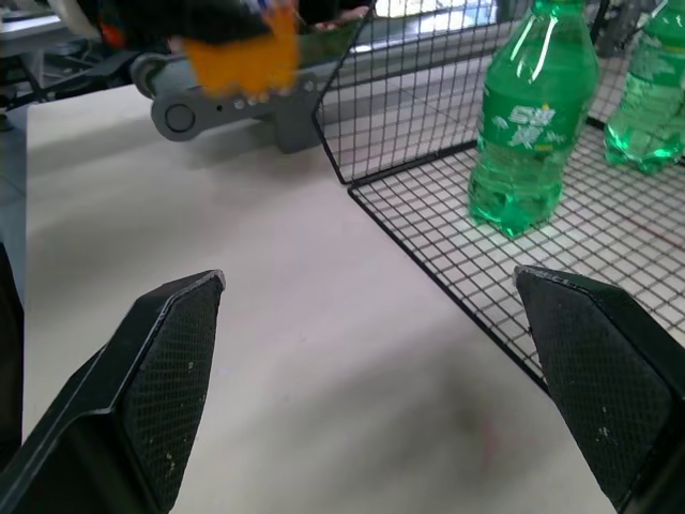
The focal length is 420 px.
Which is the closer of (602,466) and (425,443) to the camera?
(602,466)

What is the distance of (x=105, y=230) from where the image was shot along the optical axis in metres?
0.320

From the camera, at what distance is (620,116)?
342 mm

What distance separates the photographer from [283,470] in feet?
0.587

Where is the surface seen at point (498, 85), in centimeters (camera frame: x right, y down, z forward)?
(9.3, -9.8, 24.2)

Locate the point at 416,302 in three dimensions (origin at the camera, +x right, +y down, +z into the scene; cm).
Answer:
(4.7, 2.8, 25.0)

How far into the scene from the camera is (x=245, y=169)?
37.3 centimetres

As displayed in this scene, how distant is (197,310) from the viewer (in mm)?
84

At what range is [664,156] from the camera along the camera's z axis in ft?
1.100

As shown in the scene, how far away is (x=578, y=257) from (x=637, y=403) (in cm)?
24.2

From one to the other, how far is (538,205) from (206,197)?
25.0 centimetres

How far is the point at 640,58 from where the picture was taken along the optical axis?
31.0cm

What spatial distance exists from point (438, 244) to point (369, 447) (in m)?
0.150

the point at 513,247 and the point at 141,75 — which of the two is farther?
the point at 141,75

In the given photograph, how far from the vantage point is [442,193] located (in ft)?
1.103

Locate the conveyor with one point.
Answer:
(214,102)

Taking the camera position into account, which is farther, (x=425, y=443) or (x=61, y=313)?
(x=61, y=313)
